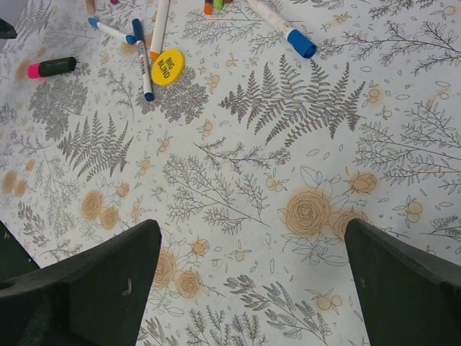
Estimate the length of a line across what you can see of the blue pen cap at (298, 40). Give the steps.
Actual span ≈ 3.4 cm
Endpoints: (290, 32), (313, 55)
Span in the image = √((313 - 290)² + (55 - 32)²) = 33 px
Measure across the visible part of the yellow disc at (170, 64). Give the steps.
Actual span ≈ 4.9 cm
Endpoints: (154, 81), (181, 54)
Span in the image = √((181 - 154)² + (81 - 54)²) = 38 px
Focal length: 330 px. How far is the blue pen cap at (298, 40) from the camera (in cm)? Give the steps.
Depth = focal length × actual span / span in the image = 330 × 3.4 / 33 = 34.0 cm
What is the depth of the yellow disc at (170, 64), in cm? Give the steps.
Depth = focal length × actual span / span in the image = 330 × 4.9 / 38 = 42.6 cm
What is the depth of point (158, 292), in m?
0.348
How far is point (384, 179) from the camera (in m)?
0.275
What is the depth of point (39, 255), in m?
0.451
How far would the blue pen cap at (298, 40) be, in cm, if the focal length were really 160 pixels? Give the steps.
Depth = focal length × actual span / span in the image = 160 × 3.4 / 33 = 16.5 cm
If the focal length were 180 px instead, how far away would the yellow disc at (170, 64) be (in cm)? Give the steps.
Depth = focal length × actual span / span in the image = 180 × 4.9 / 38 = 23.2 cm
